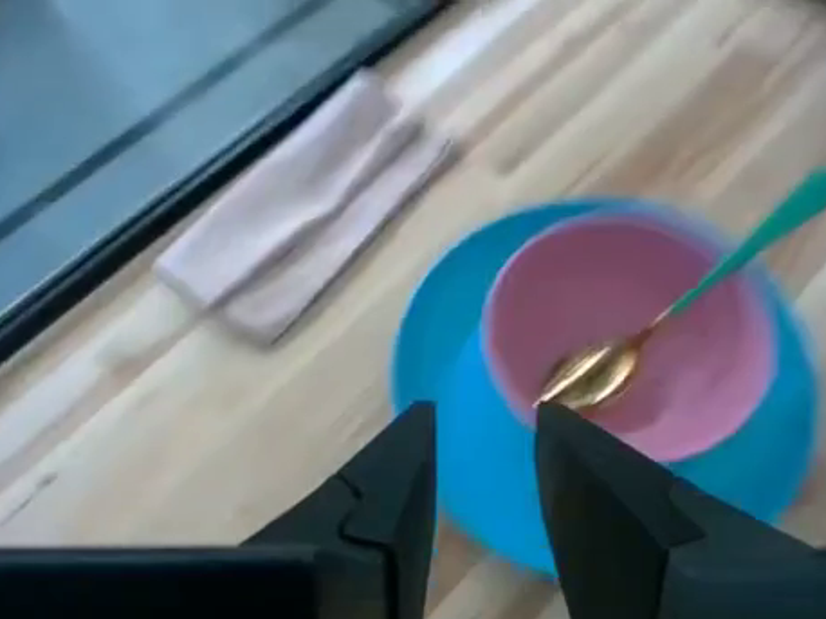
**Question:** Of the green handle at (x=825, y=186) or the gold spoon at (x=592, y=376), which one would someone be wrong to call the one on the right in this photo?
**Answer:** The gold spoon.

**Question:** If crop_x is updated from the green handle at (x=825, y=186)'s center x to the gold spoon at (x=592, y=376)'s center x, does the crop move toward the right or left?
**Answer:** Left.

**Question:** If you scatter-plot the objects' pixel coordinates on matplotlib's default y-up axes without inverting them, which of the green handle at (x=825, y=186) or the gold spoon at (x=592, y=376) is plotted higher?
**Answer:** The gold spoon.

